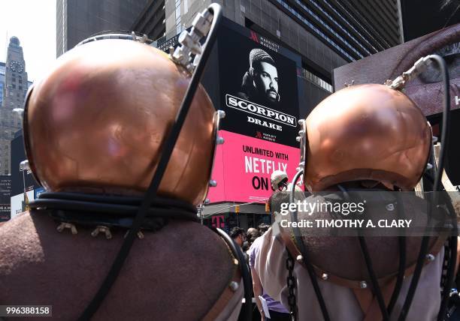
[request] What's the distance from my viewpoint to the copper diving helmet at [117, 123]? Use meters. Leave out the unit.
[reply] 0.970
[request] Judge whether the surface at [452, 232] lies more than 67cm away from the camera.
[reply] yes
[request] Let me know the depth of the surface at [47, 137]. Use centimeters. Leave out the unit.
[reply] 98.5
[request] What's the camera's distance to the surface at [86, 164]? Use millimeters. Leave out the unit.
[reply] 974
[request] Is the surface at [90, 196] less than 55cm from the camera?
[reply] no
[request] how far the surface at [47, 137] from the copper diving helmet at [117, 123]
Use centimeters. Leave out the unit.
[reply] 12.6
